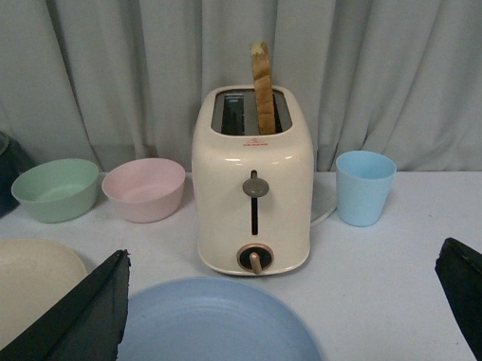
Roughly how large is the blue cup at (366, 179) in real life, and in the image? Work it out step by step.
Actual size ~ 10.1 cm
Edge pixels: (366, 151), (366, 225)
Size in the image = 225 - 151 = 74 px
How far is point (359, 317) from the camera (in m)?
0.384
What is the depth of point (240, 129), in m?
0.434
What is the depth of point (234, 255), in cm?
40.1
